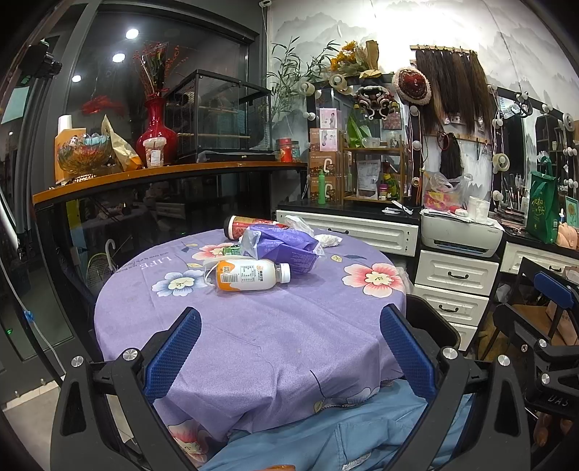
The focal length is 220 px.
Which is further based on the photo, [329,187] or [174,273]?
[329,187]

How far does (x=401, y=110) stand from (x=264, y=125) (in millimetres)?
977

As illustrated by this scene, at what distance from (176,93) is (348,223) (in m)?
1.24

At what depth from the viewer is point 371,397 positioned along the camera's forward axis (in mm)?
302

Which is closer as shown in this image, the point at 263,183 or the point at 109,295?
the point at 109,295

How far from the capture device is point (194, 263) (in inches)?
22.29

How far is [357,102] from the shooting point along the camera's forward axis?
1113 millimetres

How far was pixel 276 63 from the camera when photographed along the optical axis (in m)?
1.38

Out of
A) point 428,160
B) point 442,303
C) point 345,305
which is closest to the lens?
point 345,305

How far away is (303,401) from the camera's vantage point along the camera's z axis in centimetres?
21.8

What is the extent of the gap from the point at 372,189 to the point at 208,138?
0.93 metres

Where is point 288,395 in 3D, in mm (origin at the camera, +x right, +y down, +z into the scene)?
(-1, 183, 208)

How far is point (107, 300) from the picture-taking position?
35.2 cm

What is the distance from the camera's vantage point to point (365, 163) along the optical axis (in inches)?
46.30

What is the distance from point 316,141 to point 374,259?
1006 millimetres

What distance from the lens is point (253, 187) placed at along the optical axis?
1833 mm

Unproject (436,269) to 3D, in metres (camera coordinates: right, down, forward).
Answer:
(0.682, 0.151, 0.865)

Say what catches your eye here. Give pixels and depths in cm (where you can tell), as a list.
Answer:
- purple package [286,245]: 42.6 cm
- red can [245,223]
- red vase [156,130]: 89.0 cm
- purple flowered cloth [254,337]: 29.3 cm
- crumpled tissue [328,240]: 65.8 cm
